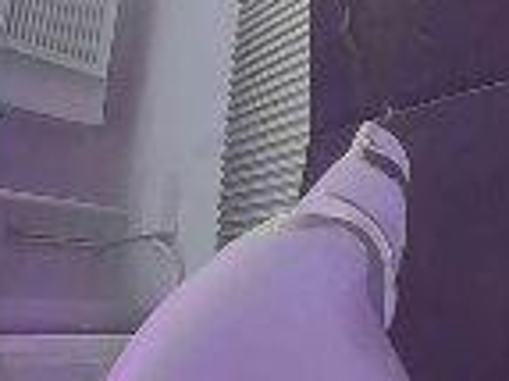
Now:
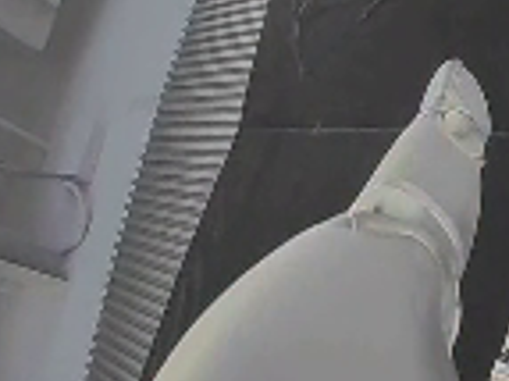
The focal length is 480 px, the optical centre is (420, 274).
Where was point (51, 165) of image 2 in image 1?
[134, 229]
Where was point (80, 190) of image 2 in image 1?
[166, 244]
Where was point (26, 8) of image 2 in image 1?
[76, 90]
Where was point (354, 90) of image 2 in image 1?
[422, 62]
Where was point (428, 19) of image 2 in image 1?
out of view
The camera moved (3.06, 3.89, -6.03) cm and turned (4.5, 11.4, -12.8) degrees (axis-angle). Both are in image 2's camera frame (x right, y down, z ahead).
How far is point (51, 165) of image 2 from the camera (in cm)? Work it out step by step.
In image 1: (134, 229)
Lens distortion: too large to triangulate
Depth by eye ≈ 166.3 cm
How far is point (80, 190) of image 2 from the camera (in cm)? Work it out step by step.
In image 1: (166, 244)
Lens distortion: too large to triangulate
Depth by eye ≈ 159.2 cm
